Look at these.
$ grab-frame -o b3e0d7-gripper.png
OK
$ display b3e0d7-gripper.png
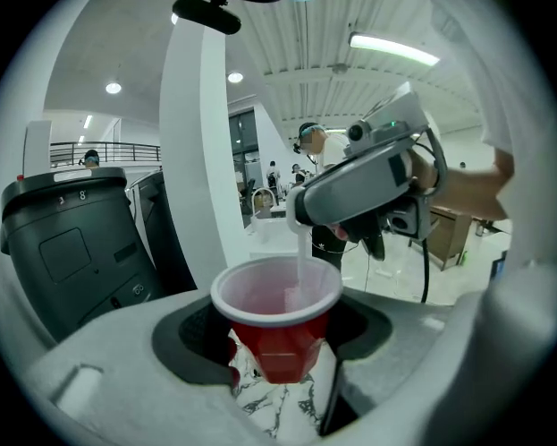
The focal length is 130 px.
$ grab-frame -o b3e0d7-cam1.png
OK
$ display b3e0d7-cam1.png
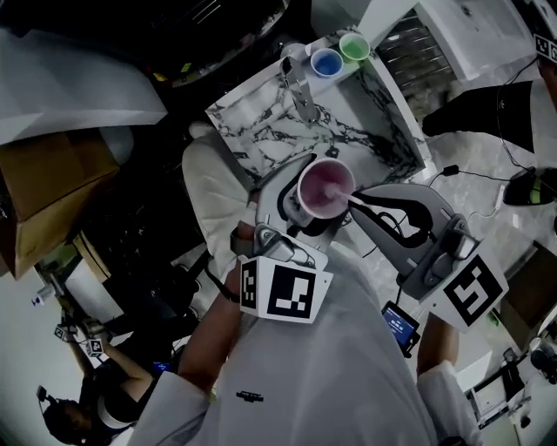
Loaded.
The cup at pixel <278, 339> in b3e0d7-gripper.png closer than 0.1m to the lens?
yes
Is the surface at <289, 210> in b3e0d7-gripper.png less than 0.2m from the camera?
yes
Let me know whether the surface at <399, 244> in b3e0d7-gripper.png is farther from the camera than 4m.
no
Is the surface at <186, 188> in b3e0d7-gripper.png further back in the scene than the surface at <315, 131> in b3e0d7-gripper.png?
no
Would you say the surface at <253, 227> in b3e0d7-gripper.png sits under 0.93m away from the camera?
no
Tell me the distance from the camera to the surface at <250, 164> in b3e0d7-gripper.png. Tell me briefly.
4.721m or so.
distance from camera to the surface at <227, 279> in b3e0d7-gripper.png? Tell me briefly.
Approximately 0.076m.
